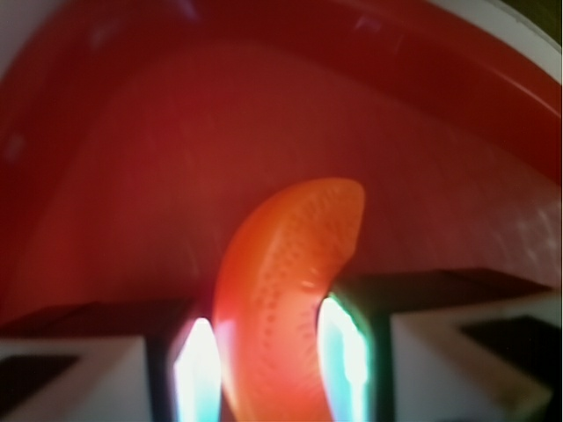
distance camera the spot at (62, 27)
8.0 cm.
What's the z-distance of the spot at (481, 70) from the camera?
7.8 cm.
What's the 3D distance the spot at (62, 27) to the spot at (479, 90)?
12.5 cm.
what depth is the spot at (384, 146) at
7.6 cm.
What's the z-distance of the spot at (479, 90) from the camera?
7.8 cm.
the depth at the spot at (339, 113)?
7.7 cm.
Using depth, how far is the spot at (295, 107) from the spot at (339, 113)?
1.2 cm.
